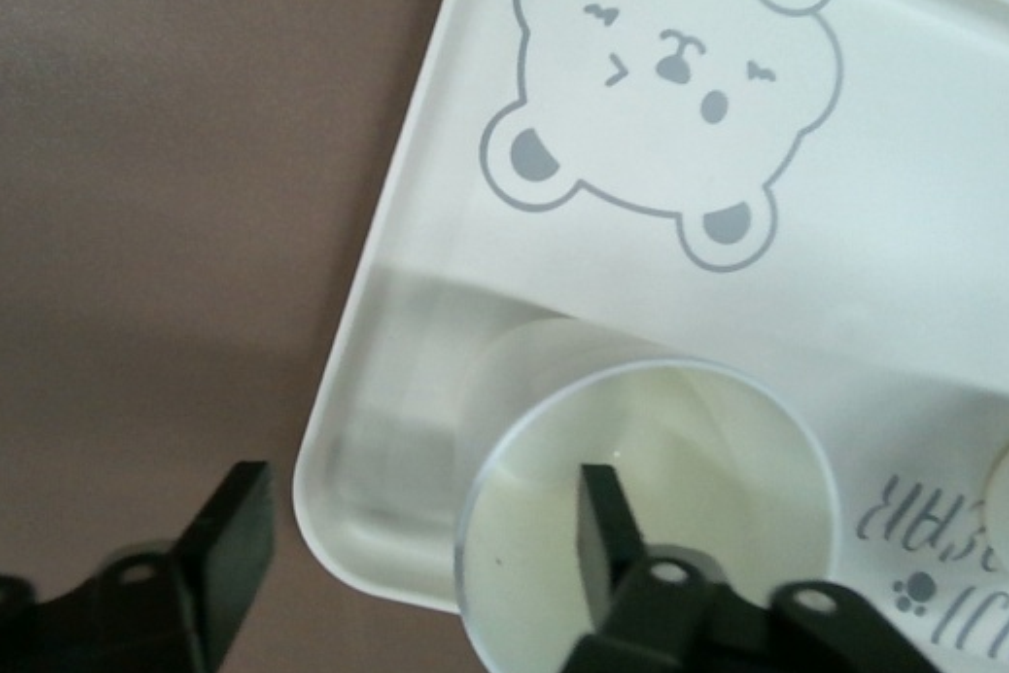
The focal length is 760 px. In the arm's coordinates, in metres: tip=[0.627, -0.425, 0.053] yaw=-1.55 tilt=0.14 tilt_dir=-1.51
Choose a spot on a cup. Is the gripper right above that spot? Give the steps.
Cup: at (726, 477)
Spot straight below the gripper: (410, 441)
Gap right in the picture ≈ 0.076 m
Gap up in the picture ≈ 0.000 m
Picture right, in the arm's axes = (cos(yaw), sin(yaw)) = (cos(-1.55), sin(-1.55)) = (0.021, -1.000)
Picture up, in the arm's axes = (-sin(yaw), cos(yaw)) = (1.000, 0.021)
Move = gap right × picture right + gap up × picture up = 0.076 × (0.021, -1.000) + 0.000 × (1.000, 0.021) = (0.002, -0.076) m
New position = tip + move = (0.627, -0.425) + (0.002, -0.076) = (0.629, -0.501) m
Distance to move = √(0.002² + (-0.076)²) = 0.076 m
Lined up (within 0.02 m)? 0.076 ≥ 0.02, so no
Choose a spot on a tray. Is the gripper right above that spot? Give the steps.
Tray: at (722, 127)
Spot straight below the gripper: (410, 441)
Gap right in the picture ≈ 0.093 m
Gap up in the picture ≈ 0.089 m
Picture right, in the arm's axes = (cos(yaw), sin(yaw)) = (cos(-1.55), sin(-1.55)) = (0.021, -1.000)
Picture up, in the arm's axes = (-sin(yaw), cos(yaw)) = (1.000, 0.021)
Move = gap right × picture right + gap up × picture up = 0.093 × (0.021, -1.000) + 0.089 × (1.000, 0.021) = (0.091, -0.091) m
New position = tip + move = (0.627, -0.425) + (0.091, -0.091) = (0.718, -0.516) m
Distance to move = √(0.091² + (-0.091)²) = 0.129 m
Lined up (within 0.02 m)? 0.129 ≥ 0.02, so no
